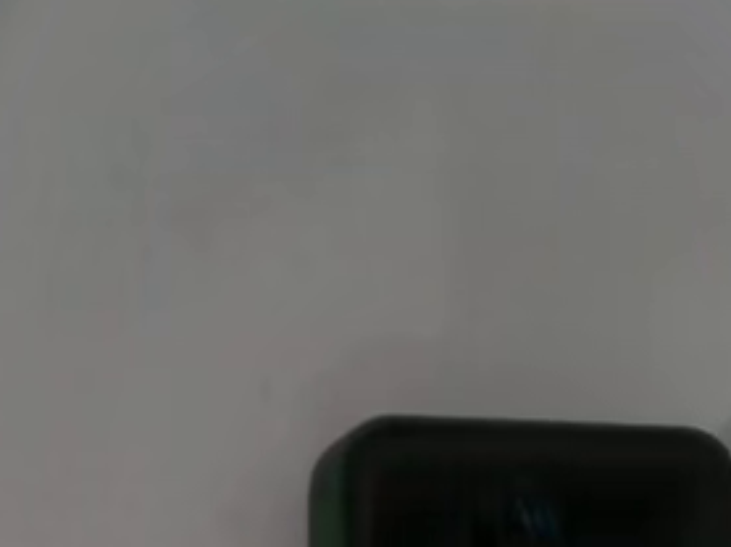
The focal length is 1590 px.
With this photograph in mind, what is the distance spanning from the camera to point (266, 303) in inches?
8.53

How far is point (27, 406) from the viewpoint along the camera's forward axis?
0.664 ft

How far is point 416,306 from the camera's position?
0.734ft

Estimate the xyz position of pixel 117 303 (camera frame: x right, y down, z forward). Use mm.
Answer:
(-33, 4, 210)

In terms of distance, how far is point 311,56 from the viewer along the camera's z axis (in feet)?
0.755

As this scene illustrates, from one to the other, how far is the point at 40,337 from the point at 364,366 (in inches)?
1.73

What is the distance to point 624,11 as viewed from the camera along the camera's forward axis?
9.87 inches

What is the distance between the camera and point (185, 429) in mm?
208

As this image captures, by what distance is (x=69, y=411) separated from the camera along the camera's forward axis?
0.204m

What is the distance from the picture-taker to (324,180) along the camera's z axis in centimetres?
22.5

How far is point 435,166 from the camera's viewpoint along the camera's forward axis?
0.231m

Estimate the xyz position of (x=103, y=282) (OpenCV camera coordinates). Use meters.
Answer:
(-0.035, 0.001, 0.210)

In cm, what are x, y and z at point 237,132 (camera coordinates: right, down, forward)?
(-1.8, -2.0, 22.3)
